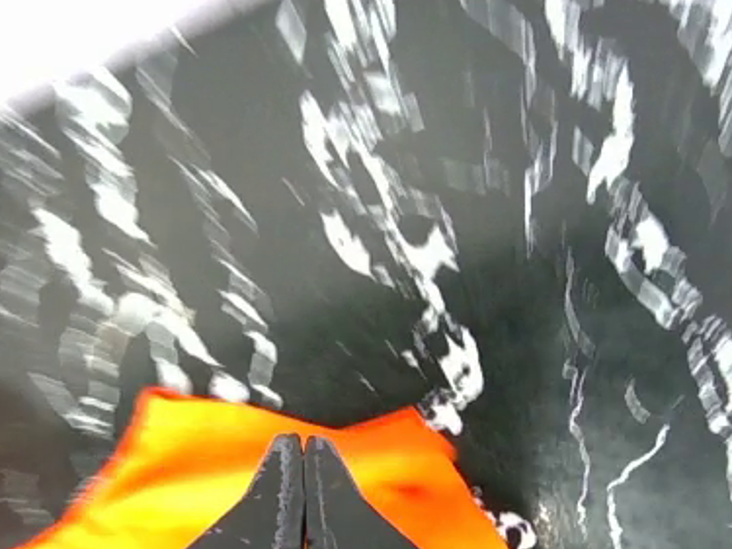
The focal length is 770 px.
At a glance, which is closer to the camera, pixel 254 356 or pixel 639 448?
pixel 639 448

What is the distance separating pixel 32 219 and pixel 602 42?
28.7cm

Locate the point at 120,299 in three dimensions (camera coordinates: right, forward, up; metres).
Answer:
(-0.123, 0.374, -0.013)

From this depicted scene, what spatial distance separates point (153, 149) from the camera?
38.3 cm

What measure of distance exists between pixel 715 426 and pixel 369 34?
0.230m

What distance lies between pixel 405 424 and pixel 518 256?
89 millimetres

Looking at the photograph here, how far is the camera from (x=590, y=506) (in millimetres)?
319

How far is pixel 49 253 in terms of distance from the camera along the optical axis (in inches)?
15.16

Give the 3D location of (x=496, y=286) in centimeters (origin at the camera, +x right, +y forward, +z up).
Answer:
(5.7, 34.1, -0.6)

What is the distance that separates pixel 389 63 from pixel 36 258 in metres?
0.202

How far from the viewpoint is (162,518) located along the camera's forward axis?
338 mm

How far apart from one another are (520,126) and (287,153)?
0.107m

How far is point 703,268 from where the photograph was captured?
327 mm

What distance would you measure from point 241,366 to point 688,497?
201 mm

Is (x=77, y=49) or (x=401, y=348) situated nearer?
(x=401, y=348)

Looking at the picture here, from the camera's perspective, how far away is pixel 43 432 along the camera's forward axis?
0.370 metres

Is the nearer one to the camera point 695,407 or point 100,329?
point 695,407

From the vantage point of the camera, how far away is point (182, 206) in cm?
37.5

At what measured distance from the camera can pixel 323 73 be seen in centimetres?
37.3

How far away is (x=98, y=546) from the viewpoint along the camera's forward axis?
34.0 centimetres

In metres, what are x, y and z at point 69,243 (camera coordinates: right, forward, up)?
(-0.152, 0.384, 0.016)
